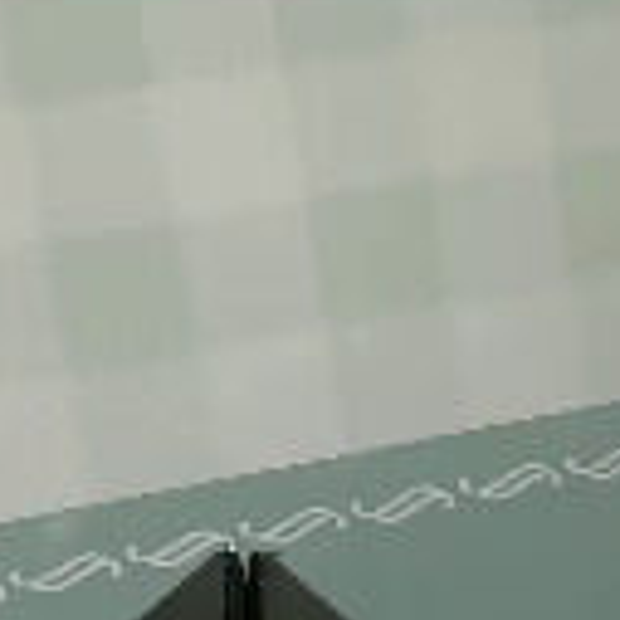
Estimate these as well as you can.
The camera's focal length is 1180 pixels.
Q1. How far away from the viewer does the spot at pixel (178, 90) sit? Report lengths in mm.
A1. I'd estimate 342mm.

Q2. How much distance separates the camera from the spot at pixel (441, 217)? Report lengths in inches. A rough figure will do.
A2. 14in from the camera.

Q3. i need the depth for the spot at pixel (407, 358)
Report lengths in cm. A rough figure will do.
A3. Somewhere near 36cm.

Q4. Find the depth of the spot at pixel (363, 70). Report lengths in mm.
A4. The depth is 352mm.

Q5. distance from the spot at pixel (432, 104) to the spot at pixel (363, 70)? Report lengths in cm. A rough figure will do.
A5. Just about 2cm.

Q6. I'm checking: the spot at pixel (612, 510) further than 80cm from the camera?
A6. No

